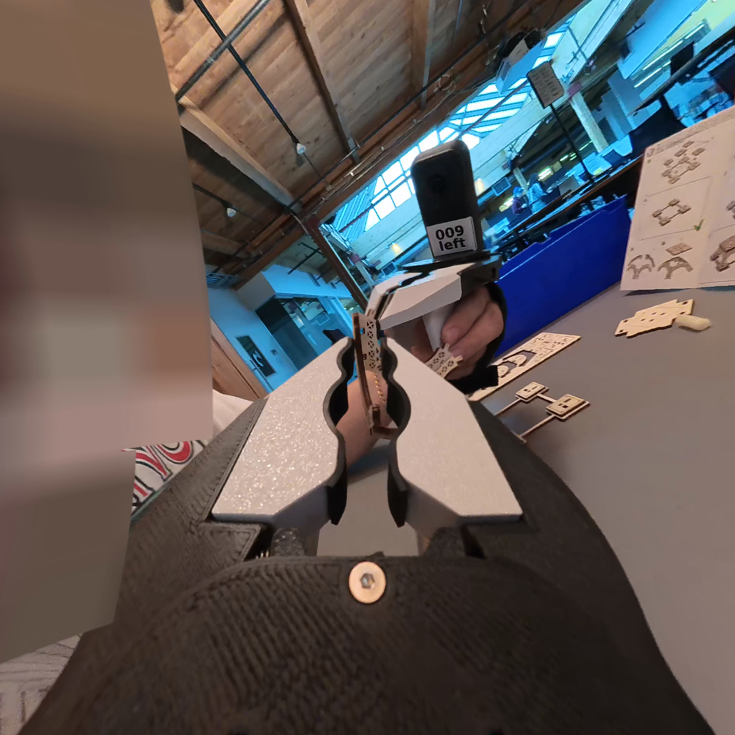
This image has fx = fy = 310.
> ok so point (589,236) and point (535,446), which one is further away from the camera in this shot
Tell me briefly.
Looks like point (589,236).
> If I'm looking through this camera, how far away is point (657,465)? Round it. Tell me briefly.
It's roughly 0.17 m from the lens.
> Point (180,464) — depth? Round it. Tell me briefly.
The depth is 0.35 m.
